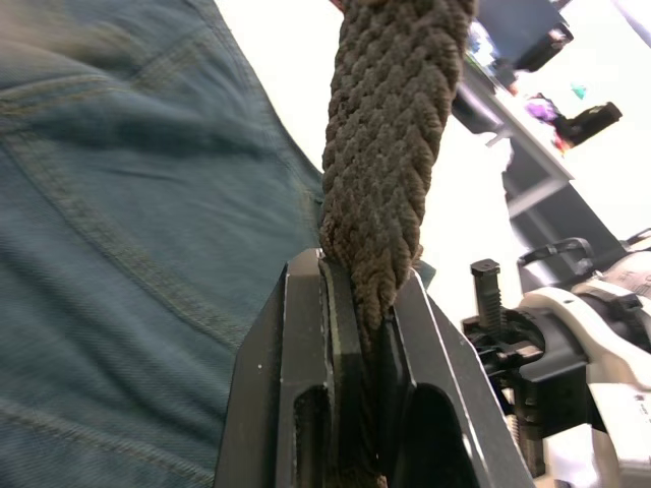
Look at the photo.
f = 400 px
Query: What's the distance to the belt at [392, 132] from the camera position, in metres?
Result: about 0.068 metres
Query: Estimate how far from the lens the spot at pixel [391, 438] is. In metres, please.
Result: about 0.061 metres
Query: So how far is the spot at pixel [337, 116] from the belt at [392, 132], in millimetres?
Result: about 15 millimetres
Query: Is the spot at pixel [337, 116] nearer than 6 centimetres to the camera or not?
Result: no
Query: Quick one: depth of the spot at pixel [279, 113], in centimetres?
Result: about 34.9 centimetres
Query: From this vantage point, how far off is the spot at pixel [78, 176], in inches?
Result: about 7.6 inches
